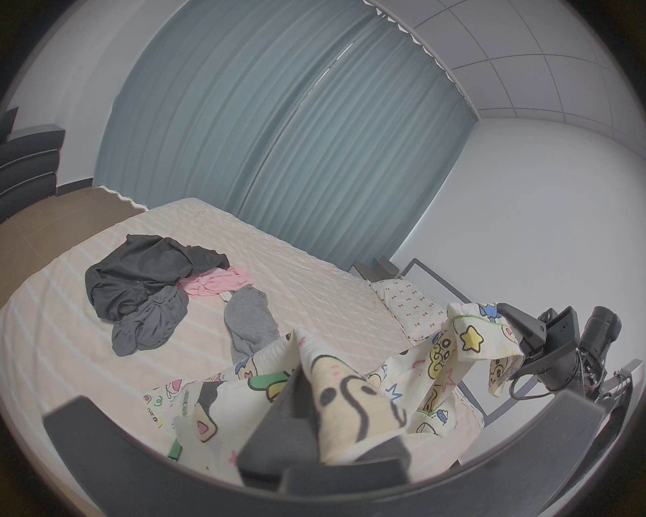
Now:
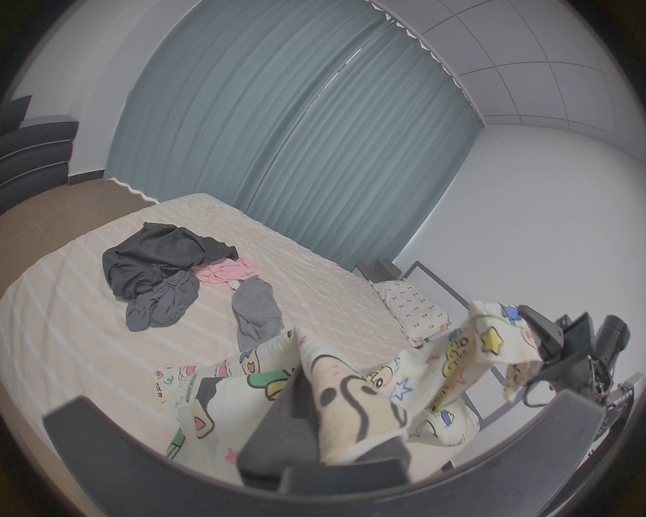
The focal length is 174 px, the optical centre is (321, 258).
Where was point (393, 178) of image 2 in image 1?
[388, 175]
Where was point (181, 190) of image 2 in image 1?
[170, 194]
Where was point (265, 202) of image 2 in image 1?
[258, 204]
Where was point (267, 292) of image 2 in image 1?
[261, 303]
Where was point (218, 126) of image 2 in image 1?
[206, 127]
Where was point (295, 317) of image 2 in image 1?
[292, 326]
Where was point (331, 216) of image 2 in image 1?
[326, 215]
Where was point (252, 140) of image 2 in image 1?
[241, 141]
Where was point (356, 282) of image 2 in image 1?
[354, 283]
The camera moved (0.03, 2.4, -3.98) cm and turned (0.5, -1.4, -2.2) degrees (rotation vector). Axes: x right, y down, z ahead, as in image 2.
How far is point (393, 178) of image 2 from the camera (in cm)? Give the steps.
In image 1: (388, 175)
Lens distortion: too large to triangulate
Depth by eye ≈ 155.9 cm
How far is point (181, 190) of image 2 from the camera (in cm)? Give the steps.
In image 1: (170, 194)
Lens distortion: too large to triangulate
Depth by eye ≈ 126.9 cm
